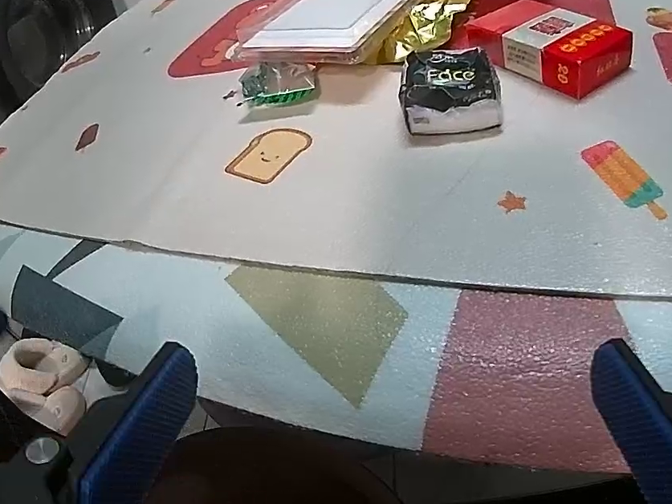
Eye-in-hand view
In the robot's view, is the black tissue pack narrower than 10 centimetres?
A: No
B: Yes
B
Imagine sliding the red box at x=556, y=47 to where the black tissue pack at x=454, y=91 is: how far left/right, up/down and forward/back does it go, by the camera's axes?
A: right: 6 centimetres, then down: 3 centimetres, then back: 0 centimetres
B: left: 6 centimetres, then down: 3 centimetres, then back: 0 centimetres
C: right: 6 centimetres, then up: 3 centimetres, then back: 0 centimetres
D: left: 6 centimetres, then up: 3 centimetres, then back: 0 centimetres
B
